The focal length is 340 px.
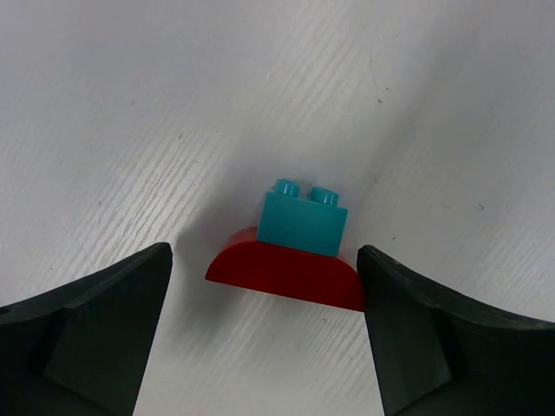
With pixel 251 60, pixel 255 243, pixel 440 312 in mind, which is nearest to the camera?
pixel 440 312

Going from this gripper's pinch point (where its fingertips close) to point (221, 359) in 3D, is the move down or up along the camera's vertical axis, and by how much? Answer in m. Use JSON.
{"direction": "down", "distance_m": 0.054}

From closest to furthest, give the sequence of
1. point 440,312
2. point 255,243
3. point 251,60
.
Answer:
point 440,312 < point 255,243 < point 251,60

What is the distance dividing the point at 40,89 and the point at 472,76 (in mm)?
190

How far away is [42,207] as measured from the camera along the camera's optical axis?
0.154 m

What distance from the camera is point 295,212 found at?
12.6 centimetres

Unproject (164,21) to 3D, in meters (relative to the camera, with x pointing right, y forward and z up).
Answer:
(-0.047, 0.144, 0.082)

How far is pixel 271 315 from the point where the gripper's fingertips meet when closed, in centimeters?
3.4

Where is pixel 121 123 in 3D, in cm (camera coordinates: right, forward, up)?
(-6.7, 14.9, 4.0)

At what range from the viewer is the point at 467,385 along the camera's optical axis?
0.065 m

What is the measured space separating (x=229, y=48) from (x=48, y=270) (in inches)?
5.20

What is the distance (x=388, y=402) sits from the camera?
0.108 m

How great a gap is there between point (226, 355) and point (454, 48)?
0.175 metres

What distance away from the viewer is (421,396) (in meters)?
0.084

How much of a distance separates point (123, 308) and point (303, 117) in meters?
0.103

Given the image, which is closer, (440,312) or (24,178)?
(440,312)

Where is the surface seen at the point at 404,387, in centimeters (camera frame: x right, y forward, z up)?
(3.7, 9.5, -4.9)

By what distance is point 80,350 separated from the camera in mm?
82

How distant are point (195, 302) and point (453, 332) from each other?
0.390ft

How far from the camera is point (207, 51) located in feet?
0.477

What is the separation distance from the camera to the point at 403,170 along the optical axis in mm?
153

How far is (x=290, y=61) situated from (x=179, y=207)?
8.1cm

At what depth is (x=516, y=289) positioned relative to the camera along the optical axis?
16.0 centimetres

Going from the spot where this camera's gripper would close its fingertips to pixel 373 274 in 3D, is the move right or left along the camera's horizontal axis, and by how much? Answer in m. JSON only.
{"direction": "right", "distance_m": 0.042}

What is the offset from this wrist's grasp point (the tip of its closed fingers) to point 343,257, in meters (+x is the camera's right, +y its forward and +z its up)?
(0.038, 0.008, -0.004)

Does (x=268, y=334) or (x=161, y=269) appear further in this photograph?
(x=268, y=334)
